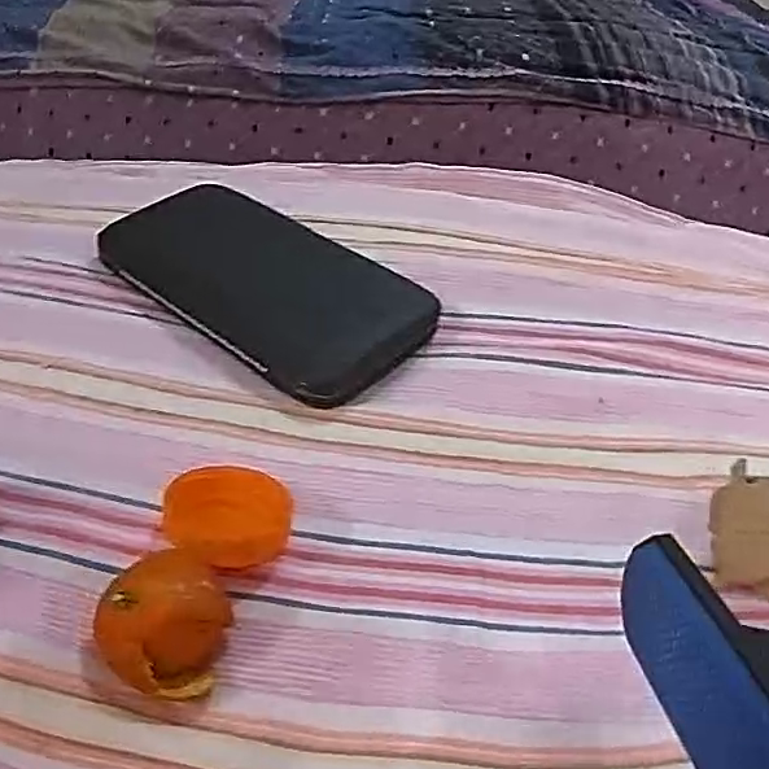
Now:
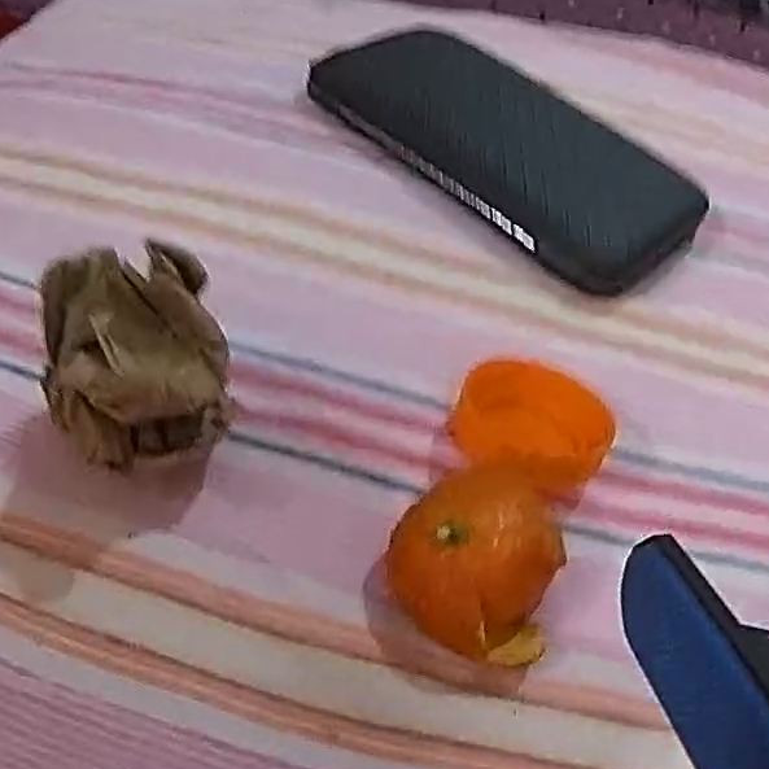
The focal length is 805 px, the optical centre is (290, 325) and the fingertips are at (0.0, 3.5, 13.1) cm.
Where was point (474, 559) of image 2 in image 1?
[140, 620]
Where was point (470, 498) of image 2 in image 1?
[143, 574]
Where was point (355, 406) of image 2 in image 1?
[94, 513]
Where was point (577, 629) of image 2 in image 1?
[254, 673]
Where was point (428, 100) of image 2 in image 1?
[191, 253]
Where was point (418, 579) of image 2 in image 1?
[107, 636]
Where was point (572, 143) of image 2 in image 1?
[314, 275]
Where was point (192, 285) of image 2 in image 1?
out of view
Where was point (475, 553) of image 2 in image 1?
[140, 615]
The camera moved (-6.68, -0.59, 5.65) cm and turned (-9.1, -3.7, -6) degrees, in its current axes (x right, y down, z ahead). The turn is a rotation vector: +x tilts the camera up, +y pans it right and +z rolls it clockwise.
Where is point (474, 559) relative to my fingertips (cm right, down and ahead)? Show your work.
Match in image 1: (140, 620)
Lens distortion: too large to triangulate
Depth by eye ≈ 14.8 cm
Right of the camera ≈ 3.6 cm
Down from the camera ≈ 4.5 cm
From the fingertips = (right, down, depth) − fingertips = (3.6, 4.5, 14.8) − (0.0, 3.5, 13.1) = (3.6, 1.0, 1.7) cm
Is that point where the fingertips would close? maybe
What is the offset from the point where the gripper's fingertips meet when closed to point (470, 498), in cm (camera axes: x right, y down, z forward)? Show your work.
Match in image 1: (143, 574)
Lens distortion: small
Without the rotation = (143, 574) rotated by (9.1, 3.7, 6) degrees = (183, 425)
Shift in x = 183 − 470 = -287 px
Pixels from centre = 183 − 290 = -107 px
Depth = (focal length × move right − pixels from centre × move ahead) ÷ shift = (805 × (-6.68) − (-107) × 5.65) ÷ (-287) = (-5377.4 − (-604.55)) ÷ (-287) = -4772.85 ÷ (-287) = 16.6 cm
Right of the camera ≈ 3.9 cm
Down from the camera ≈ 3.7 cm
From the fingertips = (right, down, depth) − fingertips = (3.9, 3.7, 16.6) − (0.0, 3.5, 13.1) = (3.9, 0.2, 3.5) cm
Is that point where the fingertips would close? no
